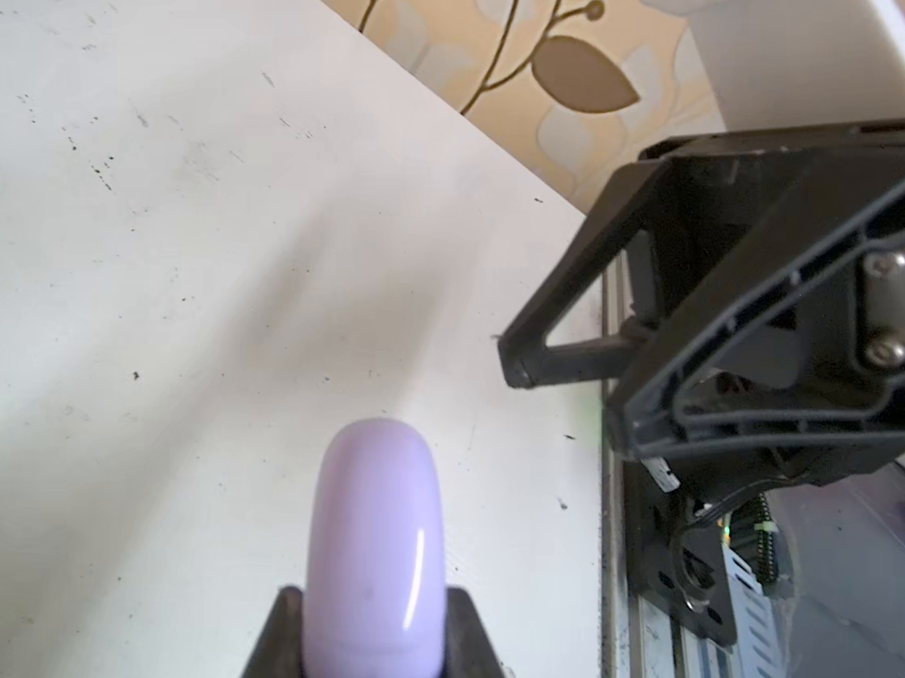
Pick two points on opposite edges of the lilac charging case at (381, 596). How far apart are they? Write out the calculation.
Actual size ≈ 1.9 cm
Endpoints: (304, 594), (444, 598)
Size in pixels = sqrt((444 - 304)^2 + (598 - 594)^2) = 140 px
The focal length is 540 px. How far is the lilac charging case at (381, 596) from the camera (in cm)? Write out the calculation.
Distance = focal length * actual size / size in pixels = 540 * 1.9 / 140 = 7.3 cm
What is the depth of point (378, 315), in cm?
31.1
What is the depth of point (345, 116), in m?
0.416
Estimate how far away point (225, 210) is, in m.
0.295
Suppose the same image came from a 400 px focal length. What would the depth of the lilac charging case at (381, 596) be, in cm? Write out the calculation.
Distance = focal length * actual size / size in pixels = 400 * 1.9 / 140 = 5.4 cm
